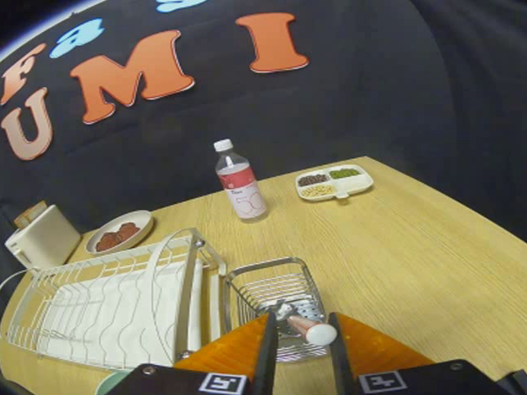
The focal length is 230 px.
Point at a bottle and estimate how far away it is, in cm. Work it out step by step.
Position in the image: (233, 165)
Edges: (222, 140), (253, 218)
Size in pixels = √((253 - 222)² + (218 - 140)²) = 84 px
Real size ≈ 15.3 cm
Distance from the camera = focal length × real size / size in pixels = 230 × 15.3 / 84 = 41.9 cm
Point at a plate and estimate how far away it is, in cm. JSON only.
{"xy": [349, 185], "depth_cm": 47.0}
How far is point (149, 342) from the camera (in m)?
0.223
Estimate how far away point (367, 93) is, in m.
0.584
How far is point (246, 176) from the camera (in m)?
0.399
